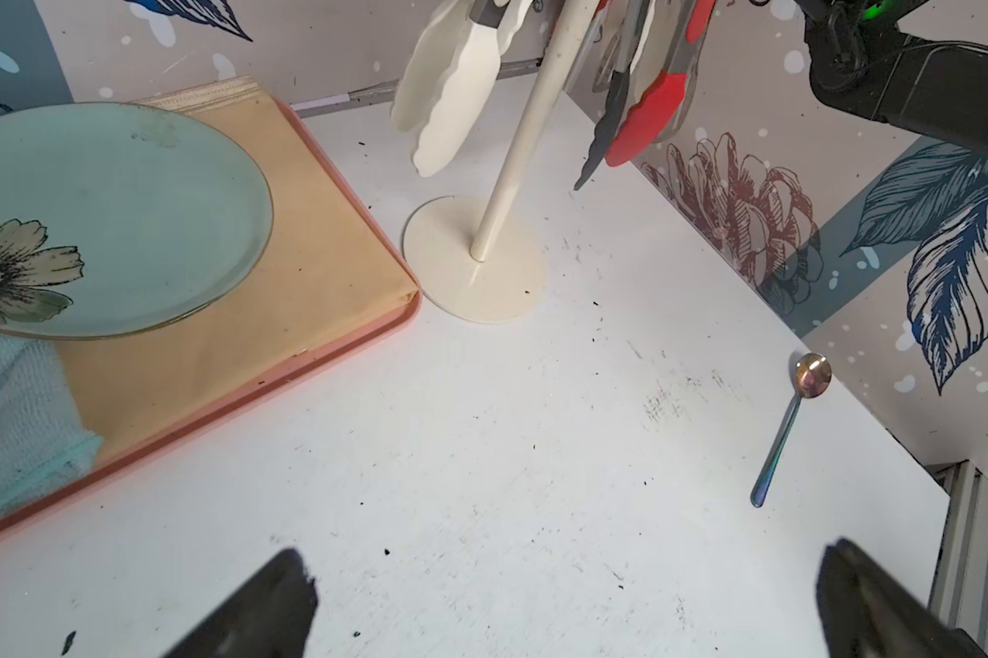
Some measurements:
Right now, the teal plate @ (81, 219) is 42.9 cm from the gripper tips.
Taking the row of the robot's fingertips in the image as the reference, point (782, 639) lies below it.
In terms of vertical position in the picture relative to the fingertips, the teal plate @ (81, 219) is further up.
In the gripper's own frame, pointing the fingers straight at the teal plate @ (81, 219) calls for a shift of 32.7 cm to the left and 4.4 cm down.
